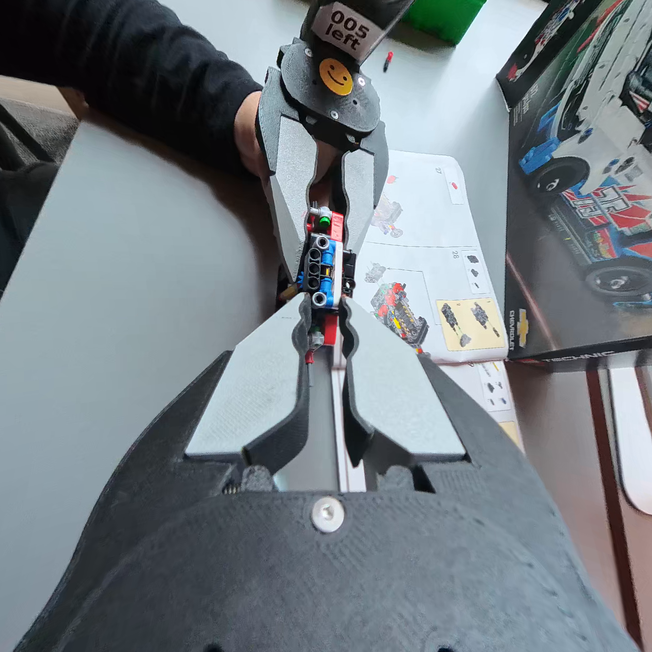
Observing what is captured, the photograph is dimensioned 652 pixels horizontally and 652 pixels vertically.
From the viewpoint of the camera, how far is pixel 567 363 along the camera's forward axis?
0.27 meters

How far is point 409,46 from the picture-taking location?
1.310 ft

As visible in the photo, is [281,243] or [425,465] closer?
[425,465]

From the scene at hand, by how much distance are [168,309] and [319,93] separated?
205 mm

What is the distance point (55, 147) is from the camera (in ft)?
3.11

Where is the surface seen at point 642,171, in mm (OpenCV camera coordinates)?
(257, -125, 222)

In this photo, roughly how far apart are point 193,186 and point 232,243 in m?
0.07

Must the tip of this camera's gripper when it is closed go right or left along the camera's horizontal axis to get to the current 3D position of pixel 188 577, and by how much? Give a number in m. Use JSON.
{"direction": "left", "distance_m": 0.021}

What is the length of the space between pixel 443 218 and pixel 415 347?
0.17m

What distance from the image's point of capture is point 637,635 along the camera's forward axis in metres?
0.26

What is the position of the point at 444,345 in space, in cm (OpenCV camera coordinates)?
(12.1, 1.9, 27.8)

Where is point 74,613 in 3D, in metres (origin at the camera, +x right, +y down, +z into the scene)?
(-0.038, 0.044, 0.041)

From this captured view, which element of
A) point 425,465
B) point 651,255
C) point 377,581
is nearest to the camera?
point 377,581

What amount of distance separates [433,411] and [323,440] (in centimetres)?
19.0

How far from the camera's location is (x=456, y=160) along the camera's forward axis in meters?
0.36

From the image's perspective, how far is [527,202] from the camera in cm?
33.0

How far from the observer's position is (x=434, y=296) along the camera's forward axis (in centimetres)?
29.5

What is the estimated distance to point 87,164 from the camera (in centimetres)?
26.2

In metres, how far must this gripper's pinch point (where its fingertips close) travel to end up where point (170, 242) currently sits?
0.19

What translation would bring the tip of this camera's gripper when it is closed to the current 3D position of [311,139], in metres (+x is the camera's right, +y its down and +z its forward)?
(-0.009, -0.106, 0.023)

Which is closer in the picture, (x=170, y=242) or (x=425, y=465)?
(x=425, y=465)

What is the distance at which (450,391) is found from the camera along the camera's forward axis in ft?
0.27

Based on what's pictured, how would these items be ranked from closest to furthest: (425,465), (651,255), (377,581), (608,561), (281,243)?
(377,581)
(425,465)
(281,243)
(651,255)
(608,561)

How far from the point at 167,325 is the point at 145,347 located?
0.03 m

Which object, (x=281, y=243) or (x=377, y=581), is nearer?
(x=377, y=581)

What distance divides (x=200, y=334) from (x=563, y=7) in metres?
0.57

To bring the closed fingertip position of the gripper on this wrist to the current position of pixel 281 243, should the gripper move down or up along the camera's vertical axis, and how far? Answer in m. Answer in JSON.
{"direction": "up", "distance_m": 0.037}
